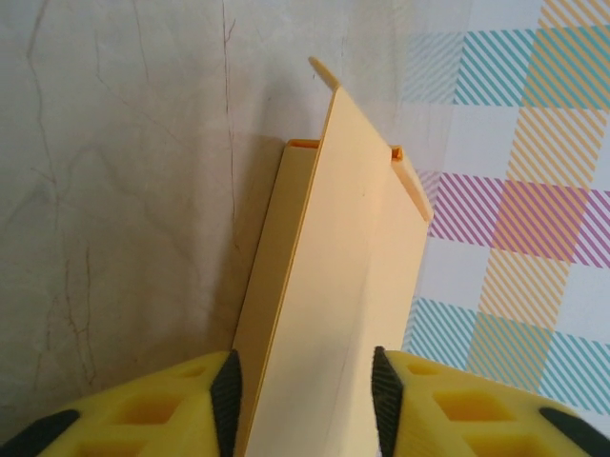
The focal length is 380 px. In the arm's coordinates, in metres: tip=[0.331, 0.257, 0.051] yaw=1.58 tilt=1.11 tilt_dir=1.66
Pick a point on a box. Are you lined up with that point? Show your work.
Box: at (334, 286)
Going straight down, the gripper lands at: (306, 370)
Offset right in the image ~ 0.012 m
Offset up in the image ~ 0.018 m
Image right, in the arm's axes = (cos(yaw), sin(yaw)) = (cos(1.58), sin(1.58)) = (-0.009, 1.000)
Image up, in the arm's axes = (-sin(yaw), cos(yaw)) = (-1.000, -0.009)
Move = offset right * image right + offset up * image up = 0.012 * (-0.009, 1.000) + 0.018 * (-1.000, -0.009) = (-0.018, 0.012) m
Goal = tip + move = (0.331, 0.257) + (-0.018, 0.012) = (0.313, 0.269) m
Length of the move = sqrt((-0.018)**2 + 0.012**2) = 0.022 m
Lined up (within 0.02 m)? 0.022 >= 0.02, so no
